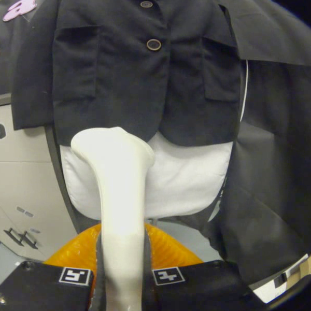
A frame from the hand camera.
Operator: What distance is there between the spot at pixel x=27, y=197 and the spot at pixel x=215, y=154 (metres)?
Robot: About 0.520 meters.
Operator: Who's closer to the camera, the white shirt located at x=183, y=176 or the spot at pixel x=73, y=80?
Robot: The spot at pixel x=73, y=80.
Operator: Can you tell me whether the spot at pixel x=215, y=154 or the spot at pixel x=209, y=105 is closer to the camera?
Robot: The spot at pixel x=209, y=105.
